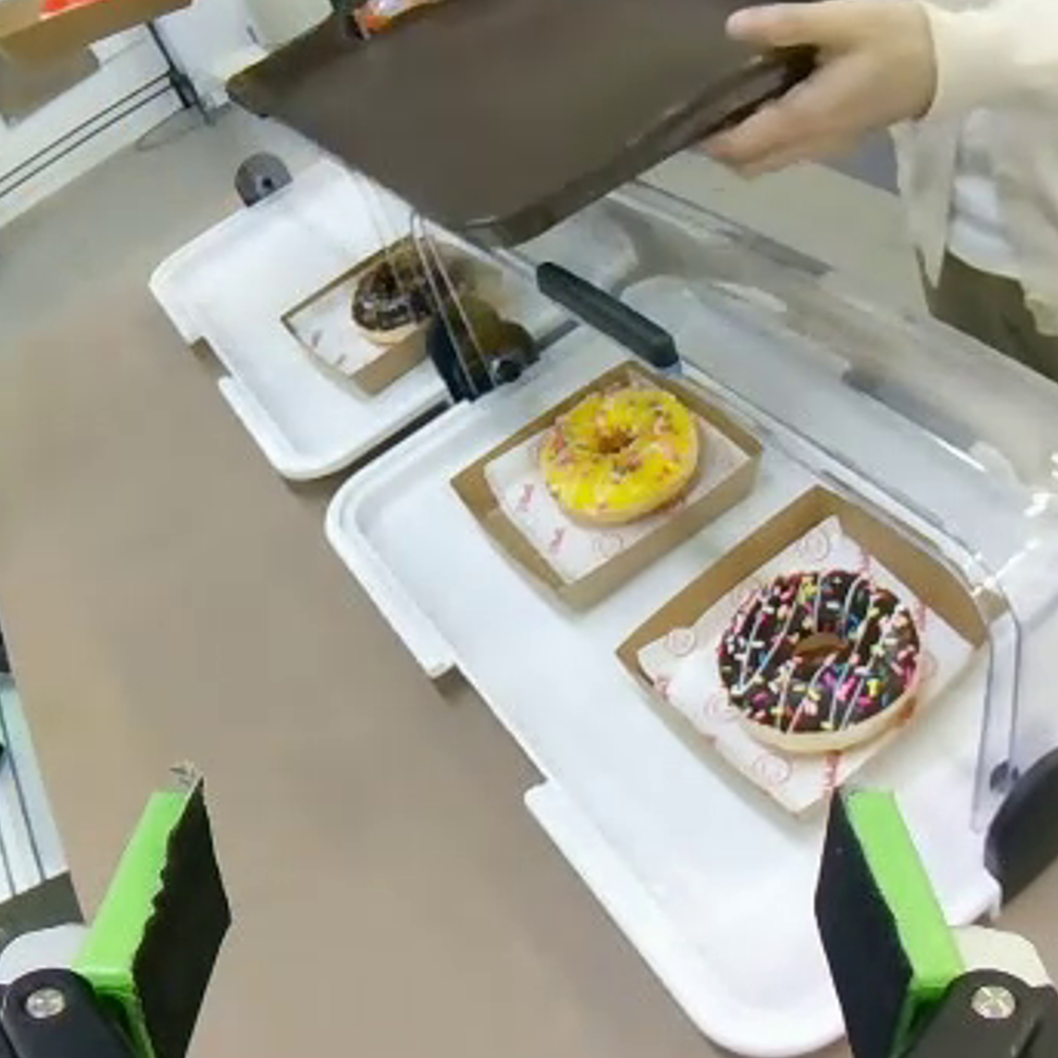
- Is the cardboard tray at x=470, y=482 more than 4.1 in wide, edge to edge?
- yes
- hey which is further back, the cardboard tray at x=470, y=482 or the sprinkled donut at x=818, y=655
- the cardboard tray
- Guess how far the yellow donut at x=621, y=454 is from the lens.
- 25.0 in
